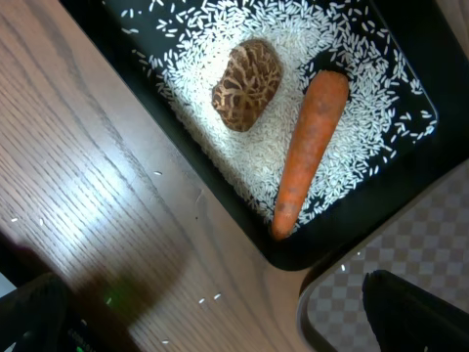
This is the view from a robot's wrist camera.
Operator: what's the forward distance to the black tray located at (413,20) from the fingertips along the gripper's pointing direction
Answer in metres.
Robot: 0.174 metres
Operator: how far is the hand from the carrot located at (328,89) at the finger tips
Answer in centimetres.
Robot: 17.6 centimetres
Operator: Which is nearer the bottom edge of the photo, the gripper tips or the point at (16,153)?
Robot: The gripper tips
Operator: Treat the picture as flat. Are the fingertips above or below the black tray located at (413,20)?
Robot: Below
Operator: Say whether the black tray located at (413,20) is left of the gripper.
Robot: No
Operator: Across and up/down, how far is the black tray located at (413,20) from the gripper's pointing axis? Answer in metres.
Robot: 0.138 metres right, 0.074 metres up
